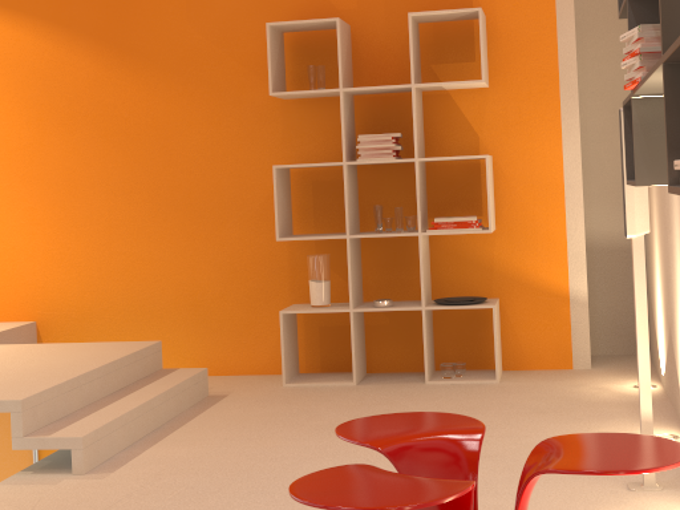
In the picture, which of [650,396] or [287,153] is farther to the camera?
[287,153]

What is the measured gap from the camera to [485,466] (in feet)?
14.9

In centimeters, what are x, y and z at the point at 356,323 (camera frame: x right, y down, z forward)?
(9, 37, 653)

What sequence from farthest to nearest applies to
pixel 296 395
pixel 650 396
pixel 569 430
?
pixel 296 395
pixel 569 430
pixel 650 396

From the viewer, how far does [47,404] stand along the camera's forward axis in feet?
16.4

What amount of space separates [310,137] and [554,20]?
1.54 meters

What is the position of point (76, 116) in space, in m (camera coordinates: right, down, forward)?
(-1.58, -0.84, 7.07)

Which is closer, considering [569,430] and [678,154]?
[678,154]

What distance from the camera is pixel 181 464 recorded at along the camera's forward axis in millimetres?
4827

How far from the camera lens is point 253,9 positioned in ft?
22.4

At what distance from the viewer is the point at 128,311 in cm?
709

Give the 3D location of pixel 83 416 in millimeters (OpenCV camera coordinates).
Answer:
(-1107, 692, 5149)

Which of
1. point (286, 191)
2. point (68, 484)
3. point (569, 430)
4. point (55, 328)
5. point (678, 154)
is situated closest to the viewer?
point (678, 154)

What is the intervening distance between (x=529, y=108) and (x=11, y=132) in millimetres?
3116

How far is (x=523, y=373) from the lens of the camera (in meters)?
6.56

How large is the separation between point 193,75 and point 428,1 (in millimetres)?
1449

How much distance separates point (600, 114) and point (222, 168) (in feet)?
7.46

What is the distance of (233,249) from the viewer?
6941 millimetres

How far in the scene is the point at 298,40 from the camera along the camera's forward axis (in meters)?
6.78

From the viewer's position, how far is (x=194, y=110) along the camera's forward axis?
6.93 metres

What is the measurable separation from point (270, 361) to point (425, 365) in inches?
41.0

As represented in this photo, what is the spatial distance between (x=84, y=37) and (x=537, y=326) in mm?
3167
